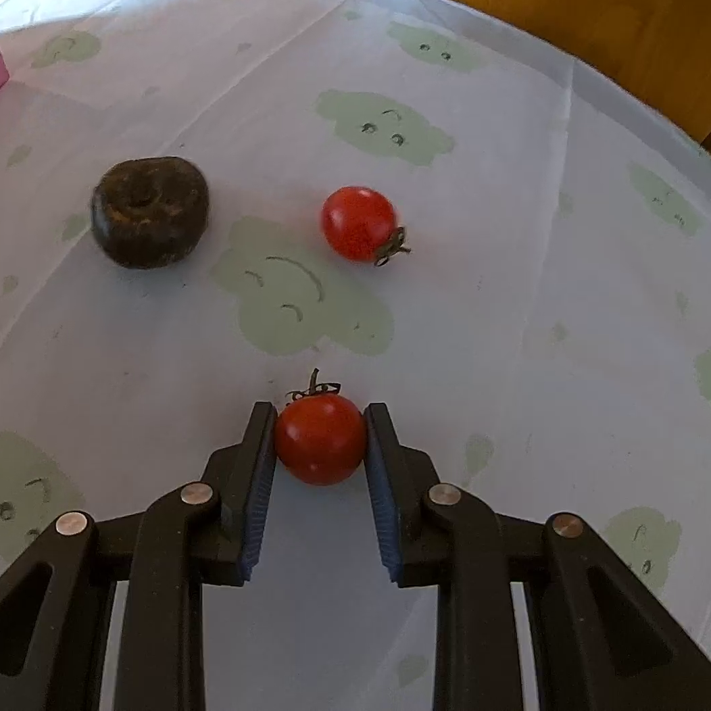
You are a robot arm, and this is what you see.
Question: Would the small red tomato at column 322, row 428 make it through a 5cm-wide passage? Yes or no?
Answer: yes

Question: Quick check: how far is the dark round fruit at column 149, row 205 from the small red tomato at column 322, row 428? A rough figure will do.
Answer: ~9cm

